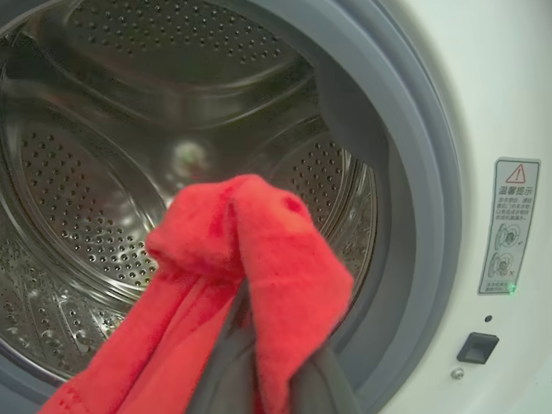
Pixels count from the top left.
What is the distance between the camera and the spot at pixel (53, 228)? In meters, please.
0.532
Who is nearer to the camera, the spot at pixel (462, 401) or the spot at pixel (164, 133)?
spot at pixel (462, 401)
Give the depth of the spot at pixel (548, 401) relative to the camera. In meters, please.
0.238
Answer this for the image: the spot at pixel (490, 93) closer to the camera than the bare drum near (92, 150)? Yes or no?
Yes
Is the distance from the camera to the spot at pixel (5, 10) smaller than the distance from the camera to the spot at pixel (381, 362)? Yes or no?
Yes
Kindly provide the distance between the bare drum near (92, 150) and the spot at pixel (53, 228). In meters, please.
0.134
